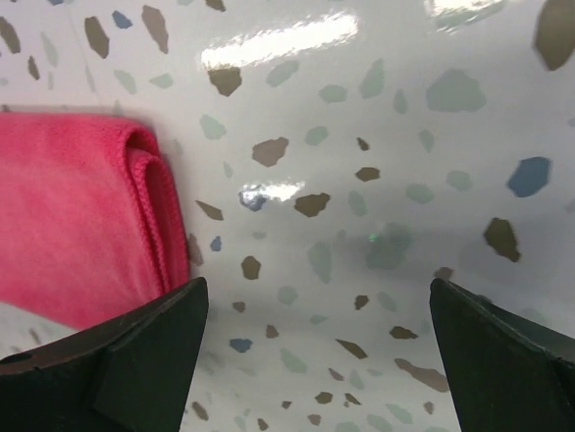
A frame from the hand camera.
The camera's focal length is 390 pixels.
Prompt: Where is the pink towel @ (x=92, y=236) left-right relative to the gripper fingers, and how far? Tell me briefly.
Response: It's 14.0cm to the left.

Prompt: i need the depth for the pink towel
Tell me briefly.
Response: I'd say 23.6cm.

